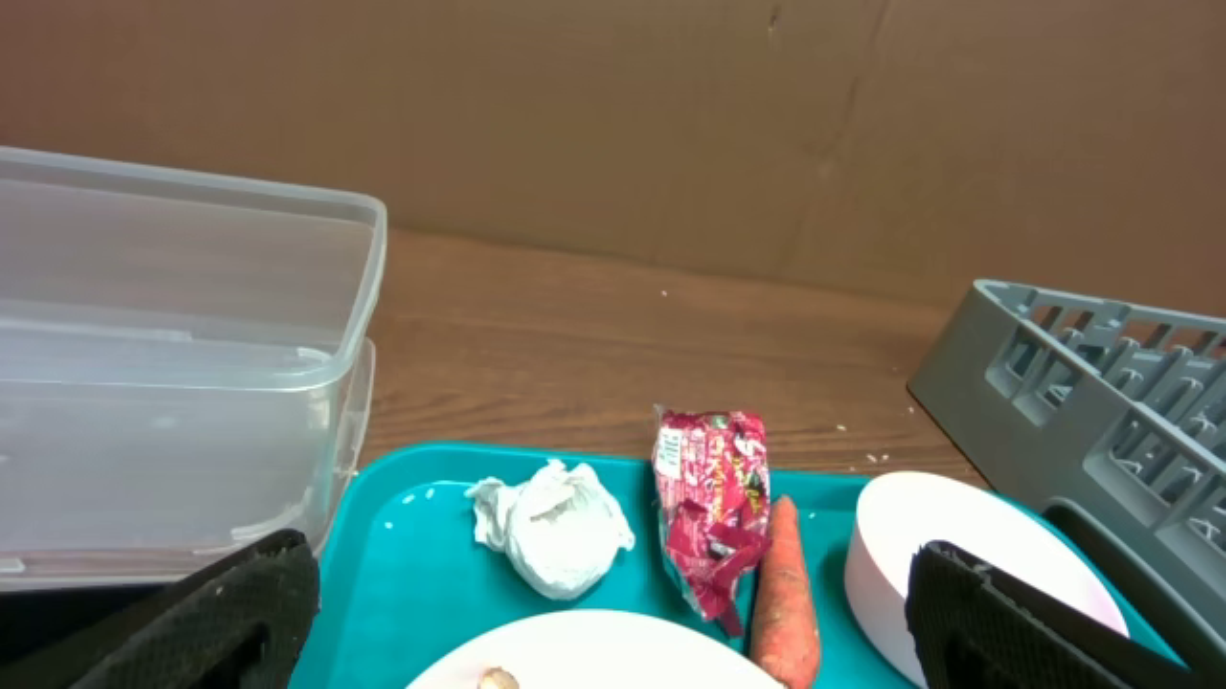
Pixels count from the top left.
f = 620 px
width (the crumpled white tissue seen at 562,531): 0.057 metres.
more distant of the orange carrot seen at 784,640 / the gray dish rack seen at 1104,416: The gray dish rack.
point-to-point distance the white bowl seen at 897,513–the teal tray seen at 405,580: 0.244 metres.
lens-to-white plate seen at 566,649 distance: 0.245 metres.
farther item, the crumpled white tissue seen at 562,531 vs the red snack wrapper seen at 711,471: The red snack wrapper.
